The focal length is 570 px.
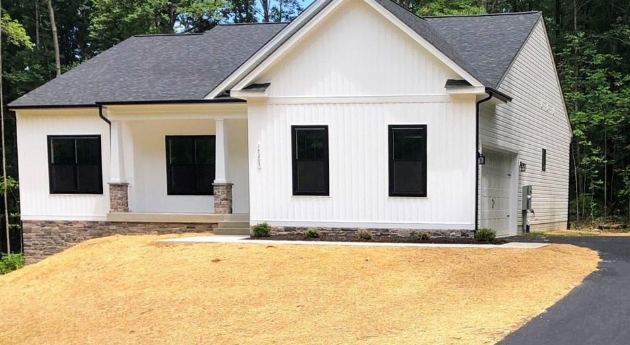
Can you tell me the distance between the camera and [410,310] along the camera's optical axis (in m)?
7.19

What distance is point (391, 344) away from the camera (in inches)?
231

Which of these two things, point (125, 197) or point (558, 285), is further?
point (125, 197)

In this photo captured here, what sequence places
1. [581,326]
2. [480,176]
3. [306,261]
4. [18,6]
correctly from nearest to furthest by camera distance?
[581,326] < [306,261] < [480,176] < [18,6]

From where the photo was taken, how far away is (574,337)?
5680 millimetres

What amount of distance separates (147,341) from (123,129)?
9529mm

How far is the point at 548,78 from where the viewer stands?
58.1 feet

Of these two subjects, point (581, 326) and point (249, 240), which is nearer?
point (581, 326)

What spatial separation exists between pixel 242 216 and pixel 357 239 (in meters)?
3.27

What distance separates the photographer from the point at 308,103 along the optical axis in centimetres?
1254

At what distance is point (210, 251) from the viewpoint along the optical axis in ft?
36.1

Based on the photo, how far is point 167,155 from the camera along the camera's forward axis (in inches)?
625

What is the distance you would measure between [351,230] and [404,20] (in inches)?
182

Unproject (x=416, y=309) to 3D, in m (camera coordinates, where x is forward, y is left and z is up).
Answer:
(7.24, -1.30, -1.74)

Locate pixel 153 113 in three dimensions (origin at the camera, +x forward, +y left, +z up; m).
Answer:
(14.97, 4.20, 1.54)

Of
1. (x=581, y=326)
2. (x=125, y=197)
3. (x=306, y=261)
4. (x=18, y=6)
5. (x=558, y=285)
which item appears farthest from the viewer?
(x=18, y=6)

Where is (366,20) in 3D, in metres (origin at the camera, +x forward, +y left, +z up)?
(12.15, -1.10, 3.28)

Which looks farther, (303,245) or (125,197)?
(125,197)

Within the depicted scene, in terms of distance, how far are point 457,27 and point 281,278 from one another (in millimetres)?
10289

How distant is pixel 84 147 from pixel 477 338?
1293cm

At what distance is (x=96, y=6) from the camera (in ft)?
90.2

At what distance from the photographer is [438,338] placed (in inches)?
234

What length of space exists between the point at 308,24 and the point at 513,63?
5459mm
